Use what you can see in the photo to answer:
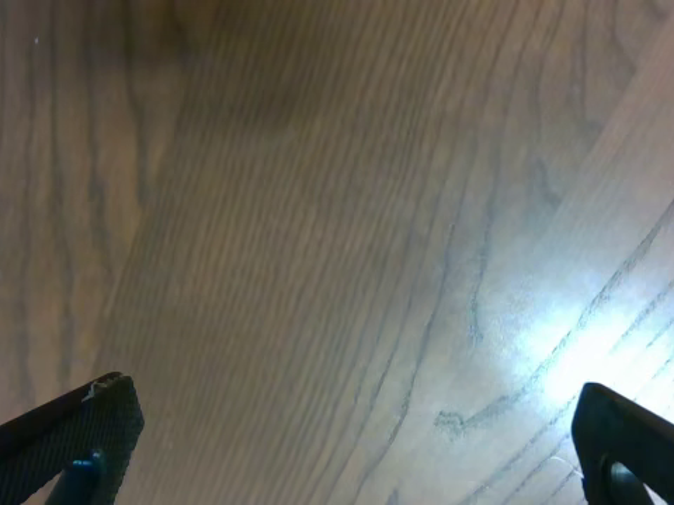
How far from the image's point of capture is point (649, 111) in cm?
19.4

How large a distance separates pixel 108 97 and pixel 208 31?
57mm

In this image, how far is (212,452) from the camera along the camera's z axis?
10.15 inches

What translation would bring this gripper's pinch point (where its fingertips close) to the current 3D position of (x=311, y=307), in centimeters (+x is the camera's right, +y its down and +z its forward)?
(-1.5, -0.6, 13.6)

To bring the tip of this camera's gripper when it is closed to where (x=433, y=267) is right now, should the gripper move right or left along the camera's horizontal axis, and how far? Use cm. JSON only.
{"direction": "right", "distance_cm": 4.4}

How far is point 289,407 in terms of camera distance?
9.70 inches

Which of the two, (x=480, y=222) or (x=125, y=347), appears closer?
(x=480, y=222)

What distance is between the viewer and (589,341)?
0.731 feet

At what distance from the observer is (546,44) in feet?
0.628

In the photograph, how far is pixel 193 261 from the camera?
23.0cm

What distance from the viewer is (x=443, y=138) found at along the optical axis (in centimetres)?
20.5

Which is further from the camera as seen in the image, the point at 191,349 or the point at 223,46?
the point at 191,349

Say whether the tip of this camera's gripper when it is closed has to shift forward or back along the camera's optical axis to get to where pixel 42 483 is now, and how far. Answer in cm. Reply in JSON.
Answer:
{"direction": "back", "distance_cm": 2.5}

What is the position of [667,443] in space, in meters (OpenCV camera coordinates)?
(0.050, 0.029, 0.067)

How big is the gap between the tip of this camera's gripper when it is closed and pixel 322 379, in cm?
15.0

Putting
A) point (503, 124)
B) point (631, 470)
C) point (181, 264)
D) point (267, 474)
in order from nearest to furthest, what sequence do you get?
point (631, 470) < point (503, 124) < point (181, 264) < point (267, 474)

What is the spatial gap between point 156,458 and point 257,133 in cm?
19.1

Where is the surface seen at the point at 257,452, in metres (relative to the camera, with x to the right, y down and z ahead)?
(-0.044, 0.112, 0.255)

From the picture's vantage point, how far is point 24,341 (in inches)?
9.83

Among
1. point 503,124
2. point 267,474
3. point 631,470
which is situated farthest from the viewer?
point 267,474

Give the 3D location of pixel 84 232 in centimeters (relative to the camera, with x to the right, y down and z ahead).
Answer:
(-12.6, -1.0, 23.1)

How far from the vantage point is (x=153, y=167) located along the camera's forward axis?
0.220 metres

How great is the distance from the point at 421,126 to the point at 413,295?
81 millimetres

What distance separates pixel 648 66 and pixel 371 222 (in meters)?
0.137

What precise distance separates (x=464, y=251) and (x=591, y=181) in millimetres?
65

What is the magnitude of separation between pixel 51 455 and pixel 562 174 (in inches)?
8.25
